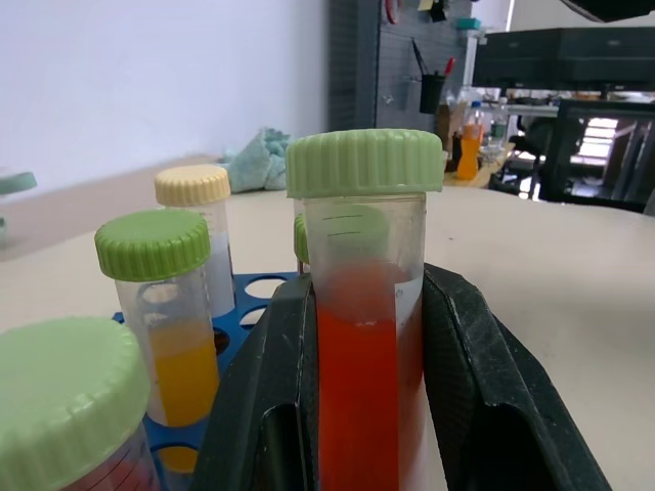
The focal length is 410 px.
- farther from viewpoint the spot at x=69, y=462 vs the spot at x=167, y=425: The spot at x=167, y=425
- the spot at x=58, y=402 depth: 7 centimetres
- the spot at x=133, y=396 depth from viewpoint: 7 centimetres
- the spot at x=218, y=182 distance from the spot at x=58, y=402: 14 centimetres
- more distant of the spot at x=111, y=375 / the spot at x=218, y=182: The spot at x=218, y=182
